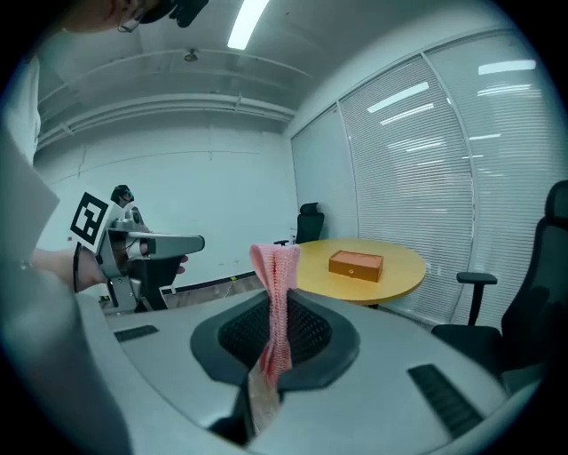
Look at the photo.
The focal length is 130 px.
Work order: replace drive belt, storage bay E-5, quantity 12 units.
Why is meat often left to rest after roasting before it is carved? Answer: Resting lets the juices redistribute so the meat stays moist when it is cut.
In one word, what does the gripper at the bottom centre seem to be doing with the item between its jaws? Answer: Holding
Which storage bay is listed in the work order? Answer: The storage bay listed is E-5.
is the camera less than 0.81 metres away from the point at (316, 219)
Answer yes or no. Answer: no
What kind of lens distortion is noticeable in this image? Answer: The image has a strong fisheye distortion with dark, rounded corners.
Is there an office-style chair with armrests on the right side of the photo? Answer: Yes, a black one.
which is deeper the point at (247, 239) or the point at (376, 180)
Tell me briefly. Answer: The point at (247, 239) is farther.
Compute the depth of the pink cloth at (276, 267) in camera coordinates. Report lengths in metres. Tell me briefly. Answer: The depth is 0.10 metres.
